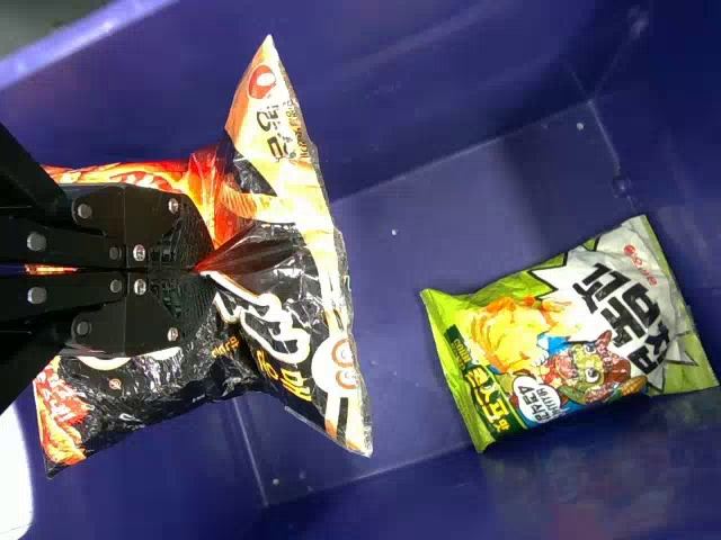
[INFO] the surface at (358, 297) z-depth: 262 millimetres
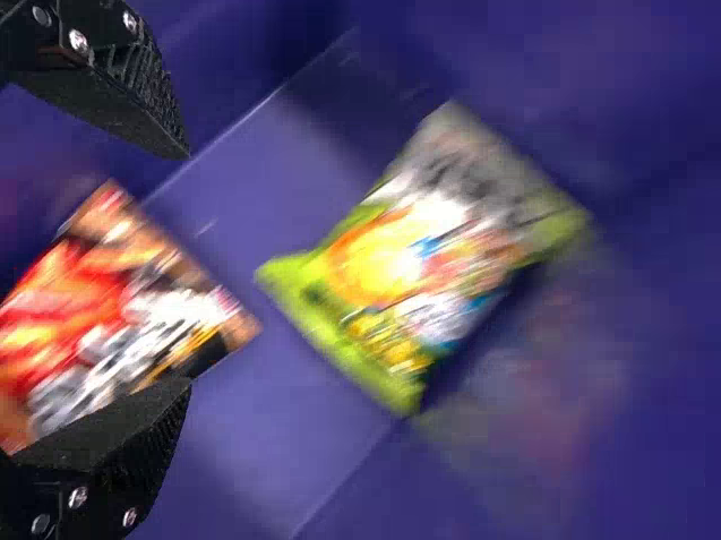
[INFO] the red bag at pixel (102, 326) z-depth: 333 millimetres
